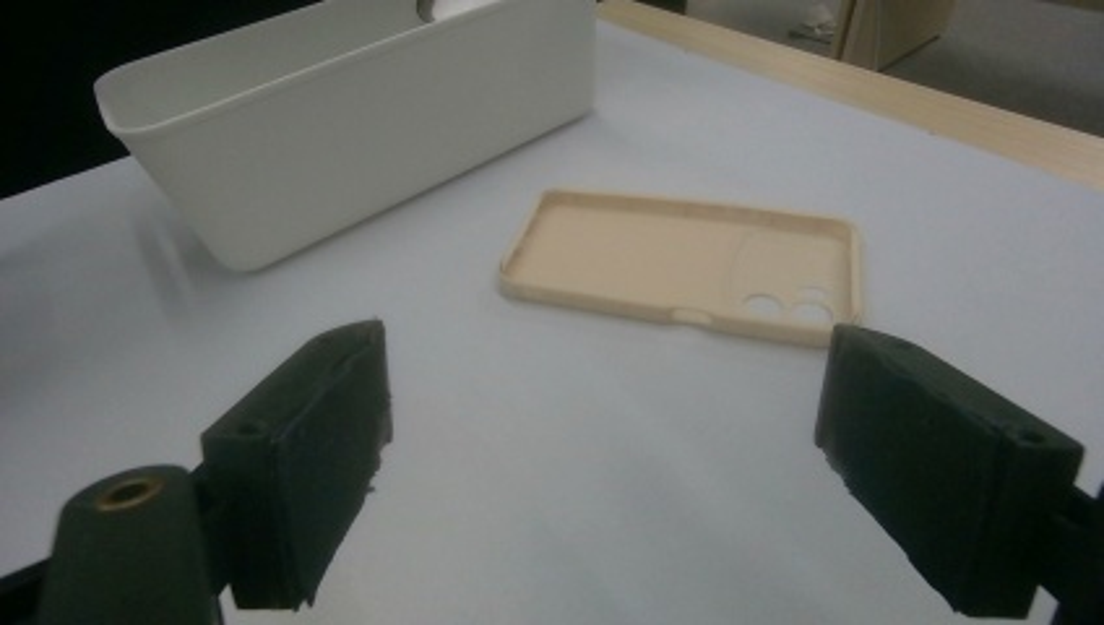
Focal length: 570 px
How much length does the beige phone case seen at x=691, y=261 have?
17.0 cm
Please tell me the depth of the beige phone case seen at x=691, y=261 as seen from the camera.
28.6 cm
